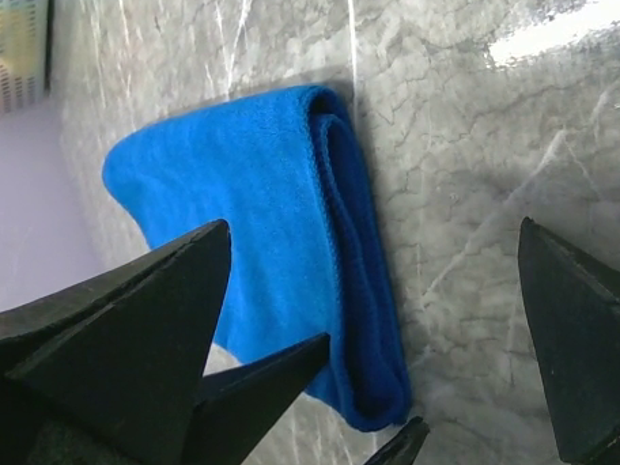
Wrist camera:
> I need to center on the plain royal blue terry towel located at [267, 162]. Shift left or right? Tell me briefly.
Left for the plain royal blue terry towel.
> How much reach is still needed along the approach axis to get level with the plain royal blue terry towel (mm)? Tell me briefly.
About 65 millimetres along the axis.
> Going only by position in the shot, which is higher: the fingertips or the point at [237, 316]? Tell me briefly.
The fingertips are higher in the shot.
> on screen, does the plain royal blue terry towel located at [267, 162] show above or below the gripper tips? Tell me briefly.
The plain royal blue terry towel located at [267, 162] appears above the gripper tips in the picture.
